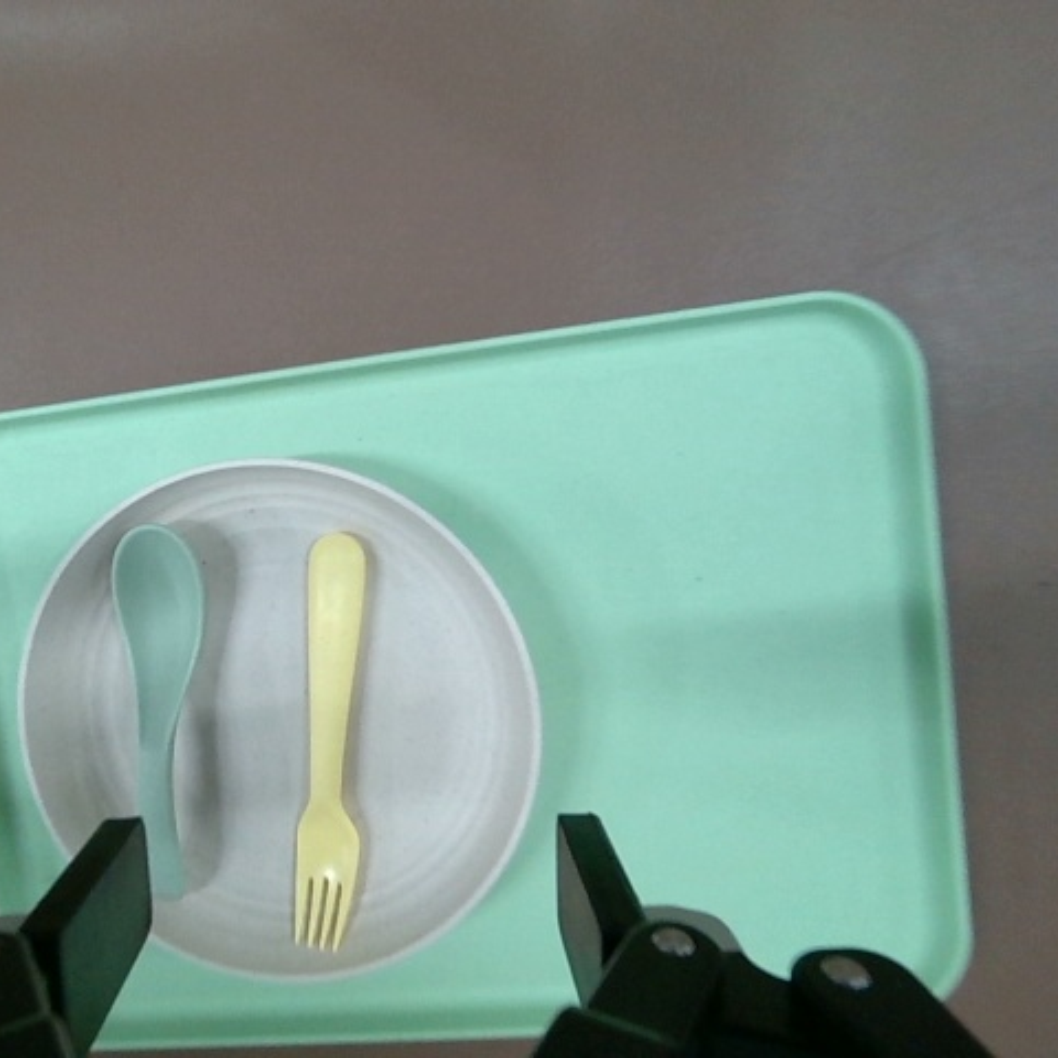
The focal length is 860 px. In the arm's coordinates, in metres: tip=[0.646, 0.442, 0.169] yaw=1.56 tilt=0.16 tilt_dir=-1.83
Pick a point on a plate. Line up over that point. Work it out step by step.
Plate: pixel (444, 726)
Where the gripper would land: (444, 657)
Offset right in the picture: about -0.001 m
Offset up in the picture: about -0.027 m
Picture right, in the arm's axes = (cos(yaw), sin(yaw)) = (cos(1.56), sin(1.56)) = (0.011, 1.000)
Picture up, in the arm's axes = (-sin(yaw), cos(yaw)) = (-1.000, 0.011)
Move = offset right * picture right + offset up * picture up = -0.001 * (0.011, 1.000) + (-0.027) * (-1.000, 0.011) = (0.027, -0.001) m
Goal = tip + move = (0.646, 0.442) + (0.027, -0.001) = (0.673, 0.441) m
Distance to move = sqrt(0.027^2 + (-0.001)^2) = 0.027 m
Lined up already (within 0.02 m)? 0.027 >= 0.02, so no
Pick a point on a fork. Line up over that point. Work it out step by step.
Fork: pixel (327, 838)
Where the gripper would land: (444, 657)
Offset right in the picture: about -0.046 m
Offset up in the picture: about -0.072 m
Picture right, in the arm's axes = (cos(yaw), sin(yaw)) = (cos(1.56), sin(1.56)) = (0.011, 1.000)
Picture up, in the arm's axes = (-sin(yaw), cos(yaw)) = (-1.000, 0.011)
Move = offset right * picture right + offset up * picture up = -0.046 * (0.011, 1.000) + (-0.072) * (-1.000, 0.011) = (0.071, -0.047) m
Goal = tip + move = (0.646, 0.442) + (0.071, -0.047) = (0.717, 0.395) m
Distance to move = sqrt(0.071^2 + (-0.047)^2) = 0.085 m
Lined up already (within 0.02 m)? 0.085 >= 0.02, so no
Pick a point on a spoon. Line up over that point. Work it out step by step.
Spoon: pixel (155, 567)
Where the gripper would land: (444, 657)
Offset right in the picture: about -0.110 m
Offset up in the picture: about 0.035 m
Picture right, in the arm's axes = (cos(yaw), sin(yaw)) = (cos(1.56), sin(1.56)) = (0.011, 1.000)
Picture up, in the arm's axes = (-sin(yaw), cos(yaw)) = (-1.000, 0.011)
Move = offset right * picture right + offset up * picture up = -0.110 * (0.011, 1.000) + 0.035 * (-1.000, 0.011) = (-0.036, -0.110) m
Goal = tip + move = (0.646, 0.442) + (-0.036, -0.110) = (0.610, 0.332) m
Distance to move = sqrt((-0.036)^2 + (-0.110)^2) = 0.116 m
Lined up already (within 0.02 m)? 0.116 >= 0.02, so no
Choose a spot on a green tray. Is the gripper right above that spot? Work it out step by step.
Green tray: pixel (695, 494)
Where the gripper would land: (444, 657)
Offset right in the picture: about 0.091 m
Offset up in the picture: about 0.061 m
Picture right, in the arm's axes = (cos(yaw), sin(yaw)) = (cos(1.56), sin(1.56)) = (0.011, 1.000)
Picture up, in the arm's axes = (-sin(yaw), cos(yaw)) = (-1.000, 0.011)
Move = offset right * picture right + offset up * picture up = 0.091 * (0.011, 1.000) + 0.061 * (-1.000, 0.011) = (-0.060, 0.092) m
Goal = tip + move = (0.646, 0.442) + (-0.060, 0.092) = (0.586, 0.534) m
Distance to move = sqrt((-0.060)^2 + 0.092^2) = 0.110 m
Lined up (within 0.02 m)? 0.110 >= 0.02, so no
